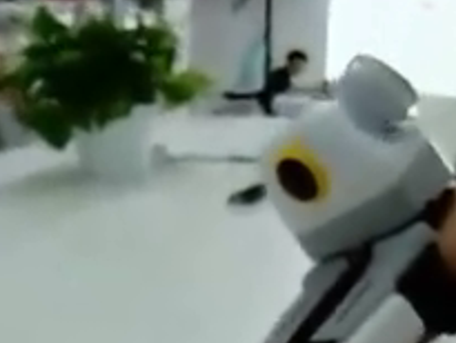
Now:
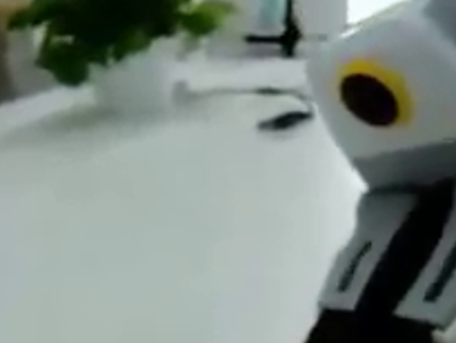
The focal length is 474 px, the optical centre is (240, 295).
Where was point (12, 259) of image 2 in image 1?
[4, 322]
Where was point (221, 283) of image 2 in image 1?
out of view
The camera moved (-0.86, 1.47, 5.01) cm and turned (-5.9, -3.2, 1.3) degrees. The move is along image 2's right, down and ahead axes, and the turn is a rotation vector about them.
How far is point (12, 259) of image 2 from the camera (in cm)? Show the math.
Match in image 1: (4, 322)
Lens distortion: too large to triangulate
Depth by eye ≈ 30.1 cm
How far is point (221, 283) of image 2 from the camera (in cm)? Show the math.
Match in image 1: out of view, so can't triangulate
Depth by eye ≈ 26.4 cm
